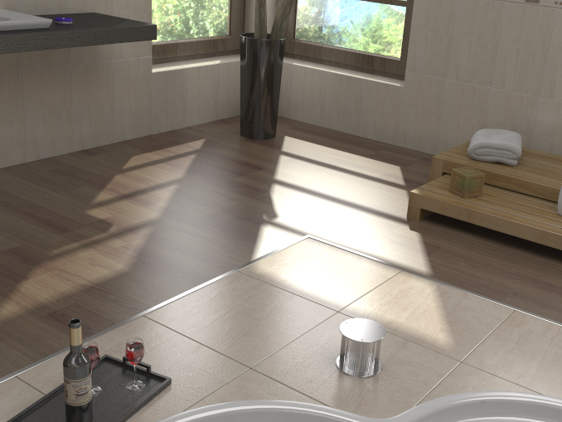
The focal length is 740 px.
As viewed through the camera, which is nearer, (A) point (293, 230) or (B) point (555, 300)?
(B) point (555, 300)

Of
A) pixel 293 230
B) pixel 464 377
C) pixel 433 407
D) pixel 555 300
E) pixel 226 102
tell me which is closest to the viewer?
pixel 433 407

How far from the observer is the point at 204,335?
8.24 ft

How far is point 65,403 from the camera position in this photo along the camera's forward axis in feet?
6.58

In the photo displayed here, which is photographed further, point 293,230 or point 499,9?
point 499,9

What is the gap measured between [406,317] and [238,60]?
3037mm

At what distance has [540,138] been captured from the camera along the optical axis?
429cm

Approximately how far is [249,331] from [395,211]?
144 centimetres

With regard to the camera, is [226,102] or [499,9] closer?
[499,9]

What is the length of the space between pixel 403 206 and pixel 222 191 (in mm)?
946

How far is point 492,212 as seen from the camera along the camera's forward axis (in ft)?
11.2

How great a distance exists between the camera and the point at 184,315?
8.63 ft

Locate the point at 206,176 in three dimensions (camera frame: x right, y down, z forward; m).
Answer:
(-0.41, -0.19, 4.08)

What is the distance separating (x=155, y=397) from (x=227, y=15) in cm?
369

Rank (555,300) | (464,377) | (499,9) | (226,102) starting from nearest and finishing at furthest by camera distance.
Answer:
(464,377) → (555,300) → (499,9) → (226,102)

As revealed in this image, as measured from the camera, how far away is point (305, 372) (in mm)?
2332

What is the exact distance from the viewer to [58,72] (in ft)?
13.5

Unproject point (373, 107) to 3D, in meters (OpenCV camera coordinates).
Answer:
(0.63, -0.70, 4.95)

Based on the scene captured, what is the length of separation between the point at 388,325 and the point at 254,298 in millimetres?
514

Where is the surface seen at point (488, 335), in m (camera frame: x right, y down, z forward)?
(0.75, 0.45, 2.61)

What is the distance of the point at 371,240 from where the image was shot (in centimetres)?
336

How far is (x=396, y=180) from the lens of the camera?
166 inches

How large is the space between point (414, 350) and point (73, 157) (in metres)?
2.52
